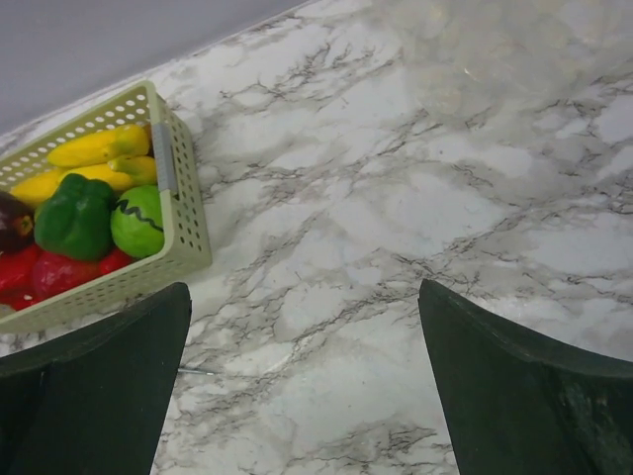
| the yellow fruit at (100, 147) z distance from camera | 431 millimetres |
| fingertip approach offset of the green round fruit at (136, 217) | 178 millimetres |
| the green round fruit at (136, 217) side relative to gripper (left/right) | left |
